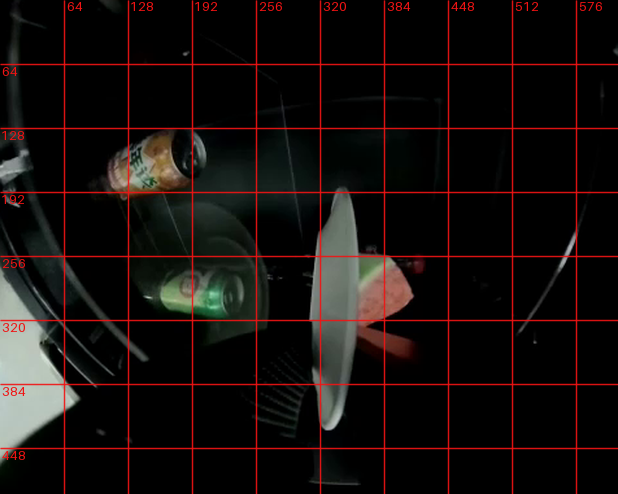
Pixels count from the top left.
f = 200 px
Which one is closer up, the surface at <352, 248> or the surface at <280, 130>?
The surface at <352, 248>
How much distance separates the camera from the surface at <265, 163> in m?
0.219 meters
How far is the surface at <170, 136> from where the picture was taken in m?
0.149 meters
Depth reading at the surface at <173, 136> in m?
0.150 meters
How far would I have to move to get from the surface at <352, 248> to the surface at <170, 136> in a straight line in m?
0.195 meters
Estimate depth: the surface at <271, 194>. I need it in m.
0.237 meters
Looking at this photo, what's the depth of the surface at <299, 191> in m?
0.237 meters
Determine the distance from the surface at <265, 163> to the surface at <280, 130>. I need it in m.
0.042 meters
